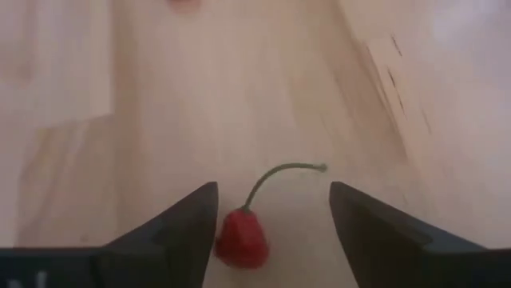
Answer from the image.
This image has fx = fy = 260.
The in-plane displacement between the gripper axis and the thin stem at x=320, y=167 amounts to 2.1 cm to the right and 0.3 cm up.
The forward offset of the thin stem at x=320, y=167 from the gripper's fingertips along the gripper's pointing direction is 1.5 cm.
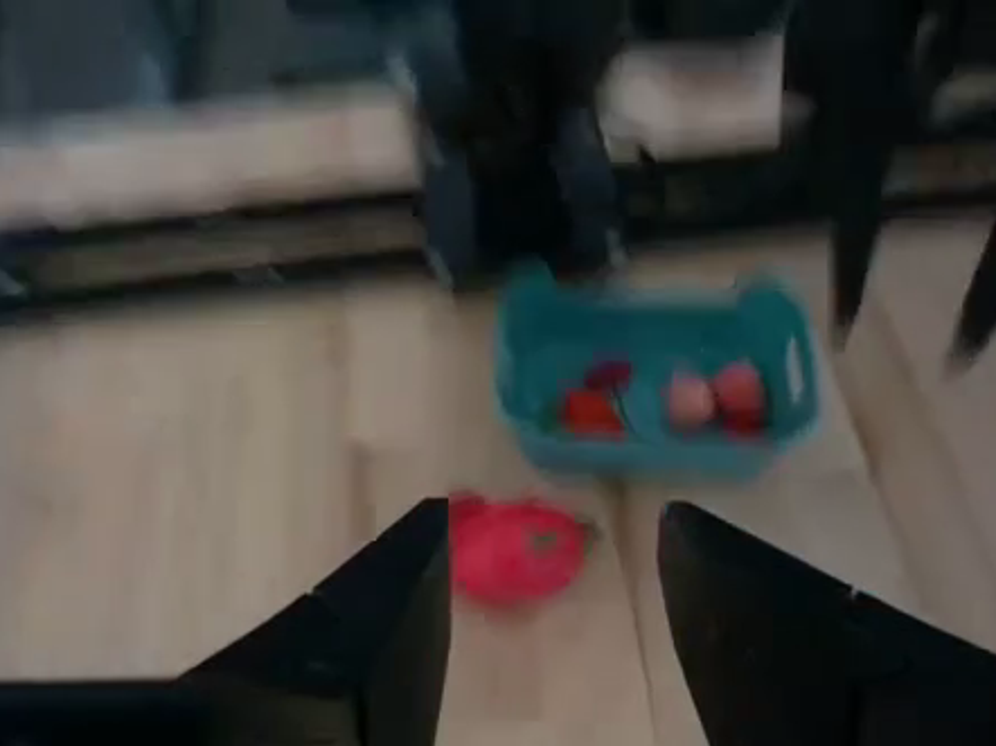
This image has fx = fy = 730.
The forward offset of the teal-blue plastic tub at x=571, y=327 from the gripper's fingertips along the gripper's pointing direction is 31.8 cm.
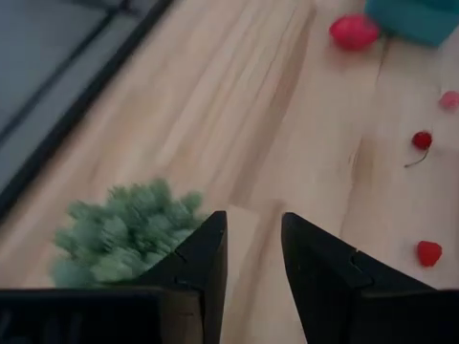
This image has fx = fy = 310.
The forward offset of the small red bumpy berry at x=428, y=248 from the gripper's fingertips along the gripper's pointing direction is 19.1 cm.
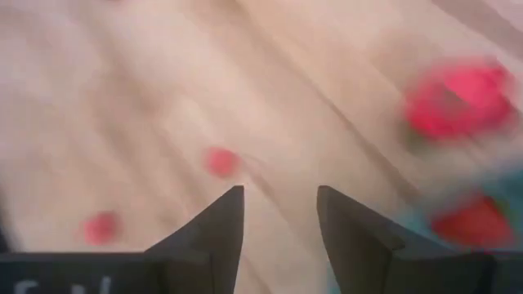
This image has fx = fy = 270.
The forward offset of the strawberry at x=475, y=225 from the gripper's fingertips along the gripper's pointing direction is 6.3 cm.
